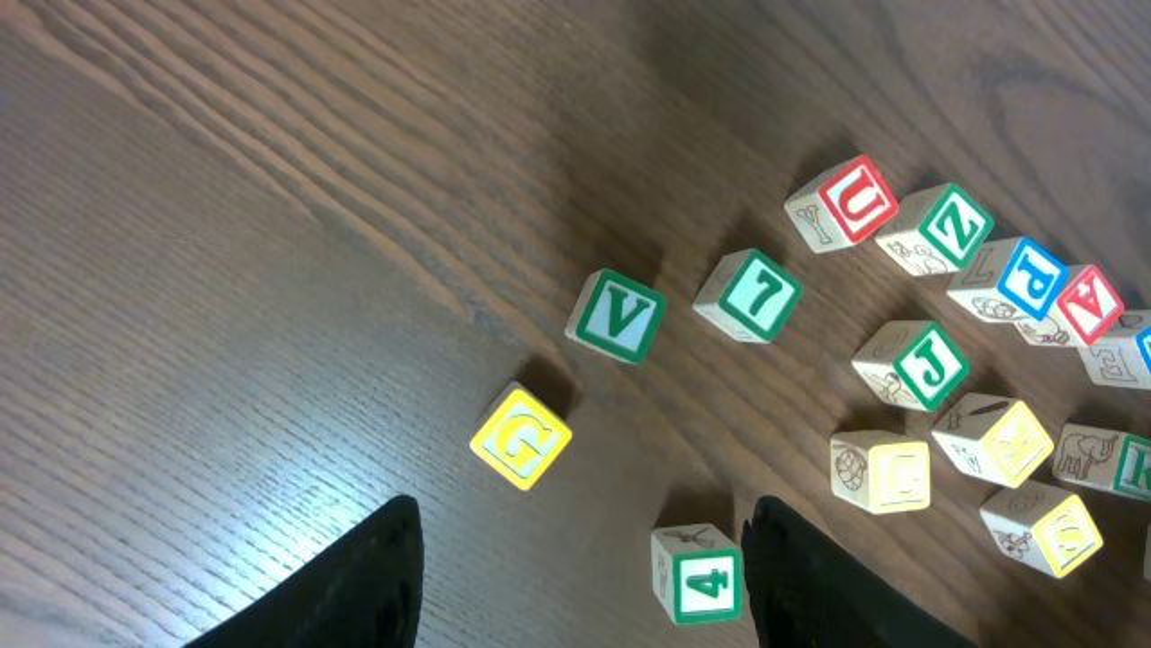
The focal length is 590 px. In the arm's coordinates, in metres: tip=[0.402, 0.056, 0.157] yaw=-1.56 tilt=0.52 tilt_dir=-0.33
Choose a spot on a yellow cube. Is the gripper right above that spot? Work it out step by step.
Yellow cube: at (522, 440)
Going straight down, the gripper lands at: (511, 420)
Offset right in the picture ≈ 0.004 m
Offset up in the picture ≈ -0.007 m
Picture right, in the arm's axes = (cos(yaw), sin(yaw)) = (cos(-1.56), sin(-1.56)) = (0.011, -1.000)
Picture up, in the arm's axes = (-sin(yaw), cos(yaw)) = (1.000, 0.011)
Move = offset right · picture right + offset up · picture up = 0.004 · (0.011, -1.000) + (-0.007) · (1.000, 0.011) = (-0.007, -0.004) m
Goal = tip + move = (0.402, 0.056) + (-0.007, -0.004) = (0.395, 0.052) m
Distance to move = √((-0.007)² + (-0.004)²) = 0.008 m
Lined up (within 0.02 m)? 0.008 < 0.02, so yes
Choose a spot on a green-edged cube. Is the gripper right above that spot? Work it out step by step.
Green-edged cube: at (749, 296)
Going straight down, the gripper lands at: (511, 420)
Offset right in the picture ≈ 0.098 m
Offset up in the picture ≈ 0.051 m
Picture right, in the arm's axes = (cos(yaw), sin(yaw)) = (cos(-1.56), sin(-1.56)) = (0.011, -1.000)
Picture up, in the arm's axes = (-sin(yaw), cos(yaw)) = (1.000, 0.011)
Move = offset right · picture right + offset up · picture up = 0.098 · (0.011, -1.000) + 0.051 · (1.000, 0.011) = (0.052, -0.097) m
Goal = tip + move = (0.402, 0.056) + (0.052, -0.097) = (0.454, -0.041) m
Distance to move = √(0.052² + (-0.097)²) = 0.110 m
Lined up (within 0.02 m)? 0.110 ≥ 0.02, so no
